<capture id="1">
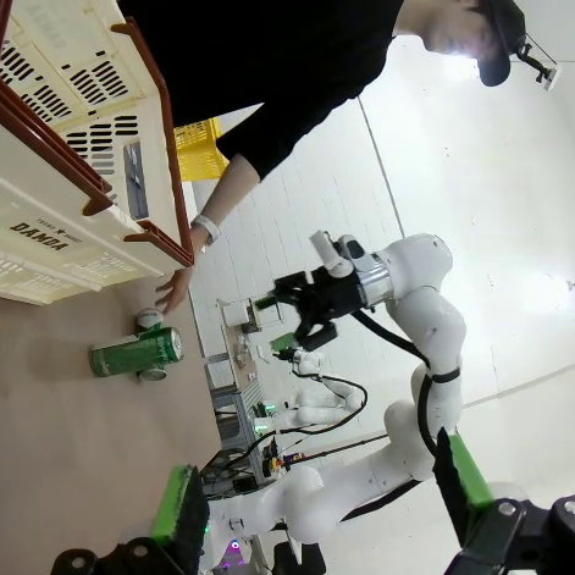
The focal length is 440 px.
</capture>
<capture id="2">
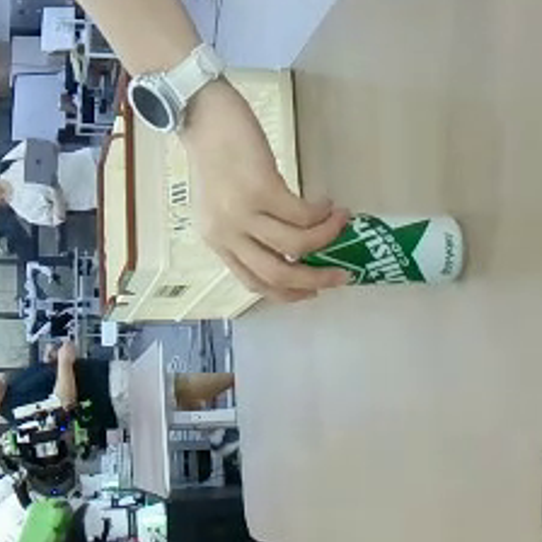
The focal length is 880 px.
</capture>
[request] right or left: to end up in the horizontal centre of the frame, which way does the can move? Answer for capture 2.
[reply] left
